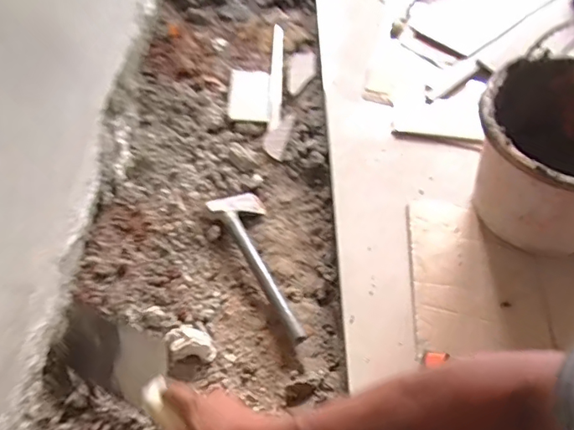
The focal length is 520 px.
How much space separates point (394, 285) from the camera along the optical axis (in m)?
0.703

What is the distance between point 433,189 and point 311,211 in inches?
7.59

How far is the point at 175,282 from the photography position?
0.727 metres

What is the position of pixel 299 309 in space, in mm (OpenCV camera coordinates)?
(17, 129, 709)

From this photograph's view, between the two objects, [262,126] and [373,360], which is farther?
[262,126]

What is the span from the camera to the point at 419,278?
2.326 ft

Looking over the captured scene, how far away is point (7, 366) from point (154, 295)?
8.83 inches

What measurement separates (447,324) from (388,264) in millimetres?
110

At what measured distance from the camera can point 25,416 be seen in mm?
535

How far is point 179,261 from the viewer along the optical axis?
758 millimetres

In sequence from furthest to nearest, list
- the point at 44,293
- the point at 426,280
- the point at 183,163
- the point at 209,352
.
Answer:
the point at 183,163
the point at 426,280
the point at 209,352
the point at 44,293

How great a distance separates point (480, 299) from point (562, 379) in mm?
392

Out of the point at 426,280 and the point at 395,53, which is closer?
the point at 426,280

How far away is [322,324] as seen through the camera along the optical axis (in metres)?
0.699

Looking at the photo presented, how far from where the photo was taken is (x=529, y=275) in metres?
0.711

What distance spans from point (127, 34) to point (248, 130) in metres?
0.252

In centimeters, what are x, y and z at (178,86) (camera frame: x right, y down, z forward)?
(-20.4, -24.1, 98.2)

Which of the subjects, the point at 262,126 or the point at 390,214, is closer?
the point at 390,214

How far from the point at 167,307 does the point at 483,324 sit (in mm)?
415

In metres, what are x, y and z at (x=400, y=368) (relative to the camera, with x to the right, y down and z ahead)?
(0.135, 0.183, 0.624)

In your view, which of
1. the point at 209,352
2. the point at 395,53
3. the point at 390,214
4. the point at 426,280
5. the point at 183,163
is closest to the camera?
the point at 209,352

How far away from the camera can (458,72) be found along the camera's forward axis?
3.297ft

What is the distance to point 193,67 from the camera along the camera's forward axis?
1.019m
